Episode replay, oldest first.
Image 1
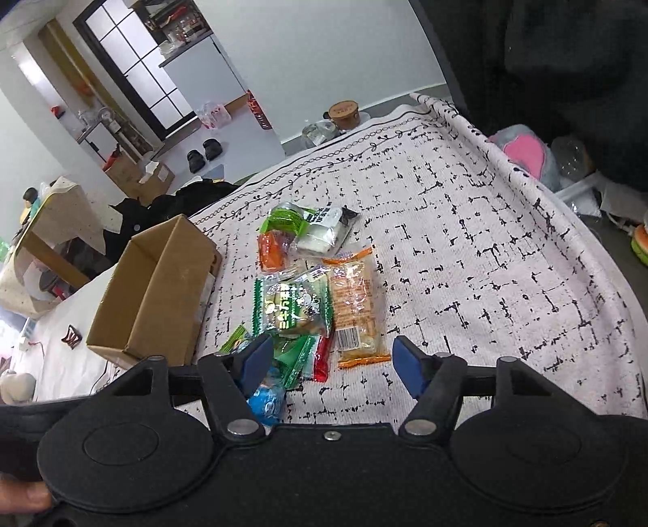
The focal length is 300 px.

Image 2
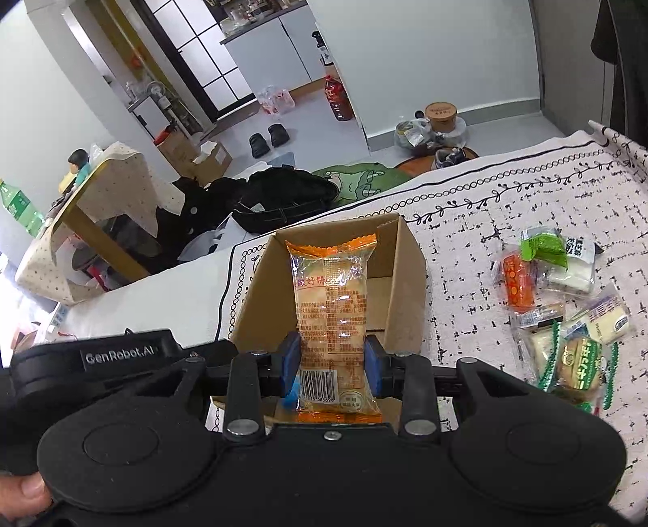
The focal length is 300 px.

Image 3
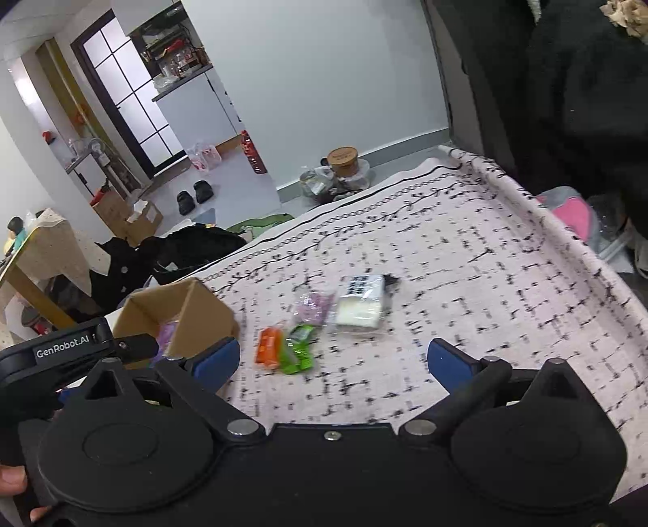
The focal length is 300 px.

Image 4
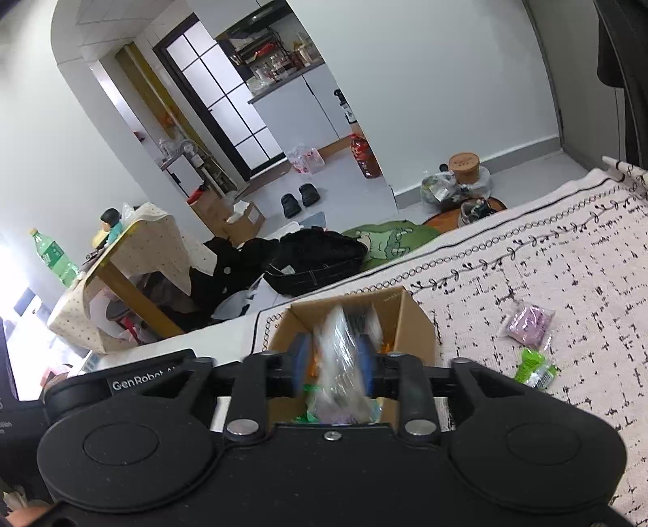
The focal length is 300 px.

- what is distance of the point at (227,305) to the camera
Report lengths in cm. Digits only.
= 135.2
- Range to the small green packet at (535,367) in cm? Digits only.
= 21.4
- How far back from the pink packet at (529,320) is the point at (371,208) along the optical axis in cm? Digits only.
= 124.6
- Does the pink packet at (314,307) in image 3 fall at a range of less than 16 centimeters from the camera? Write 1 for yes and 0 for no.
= 0
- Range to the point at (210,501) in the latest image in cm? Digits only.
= 3.5
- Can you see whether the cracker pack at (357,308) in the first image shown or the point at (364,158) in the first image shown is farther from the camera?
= point at (364,158) in the first image shown
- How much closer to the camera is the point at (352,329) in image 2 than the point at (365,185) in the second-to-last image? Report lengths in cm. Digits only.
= 113.6
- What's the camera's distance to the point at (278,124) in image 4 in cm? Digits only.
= 227.7
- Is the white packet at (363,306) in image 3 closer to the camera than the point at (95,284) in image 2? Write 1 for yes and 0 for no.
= 1
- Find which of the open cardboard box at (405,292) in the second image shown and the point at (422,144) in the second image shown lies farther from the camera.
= point at (422,144) in the second image shown
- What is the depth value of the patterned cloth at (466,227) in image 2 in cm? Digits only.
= 34.4
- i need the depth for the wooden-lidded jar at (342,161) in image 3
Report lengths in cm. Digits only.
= 120.6
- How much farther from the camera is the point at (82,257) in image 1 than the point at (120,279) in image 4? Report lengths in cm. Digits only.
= 44.5
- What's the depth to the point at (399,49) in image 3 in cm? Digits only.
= 102.8
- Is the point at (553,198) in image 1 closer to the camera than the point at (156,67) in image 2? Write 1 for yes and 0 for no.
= 1
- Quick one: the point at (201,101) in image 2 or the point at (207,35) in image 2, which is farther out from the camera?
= point at (201,101) in image 2
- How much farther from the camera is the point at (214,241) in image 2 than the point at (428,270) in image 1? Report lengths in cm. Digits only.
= 92.4
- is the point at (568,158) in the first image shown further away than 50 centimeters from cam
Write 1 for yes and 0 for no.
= 0
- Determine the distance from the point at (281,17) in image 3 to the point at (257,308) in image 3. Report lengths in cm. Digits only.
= 114.8
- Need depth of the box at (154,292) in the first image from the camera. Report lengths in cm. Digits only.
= 30.7
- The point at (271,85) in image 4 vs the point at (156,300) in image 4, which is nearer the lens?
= point at (156,300) in image 4
